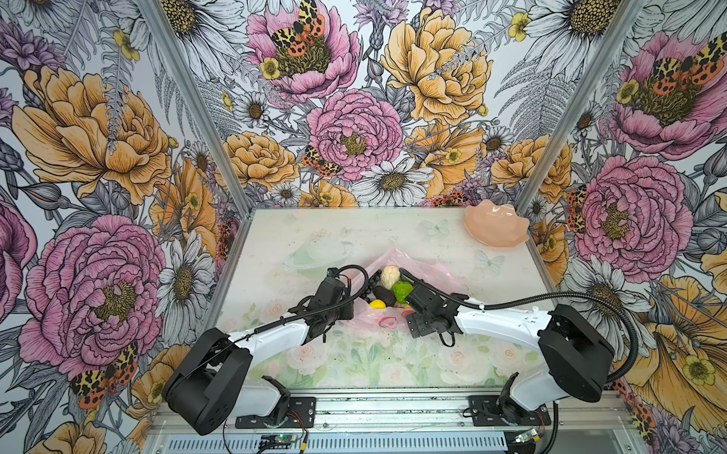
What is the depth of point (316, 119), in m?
0.972
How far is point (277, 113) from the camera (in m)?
0.950
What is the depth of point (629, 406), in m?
0.754
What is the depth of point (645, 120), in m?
0.708
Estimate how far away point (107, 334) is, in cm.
61.6
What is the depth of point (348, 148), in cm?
105.6
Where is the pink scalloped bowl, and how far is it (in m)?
(496, 226), 1.138 m
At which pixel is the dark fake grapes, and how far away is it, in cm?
(369, 286), 95.7 cm
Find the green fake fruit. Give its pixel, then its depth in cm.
(400, 289), 91.6 cm
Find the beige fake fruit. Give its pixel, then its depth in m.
(388, 276), 0.959 m
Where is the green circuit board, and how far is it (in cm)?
(283, 437), 72.2 cm
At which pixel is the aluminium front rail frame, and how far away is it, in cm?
(339, 412), 76.9 cm
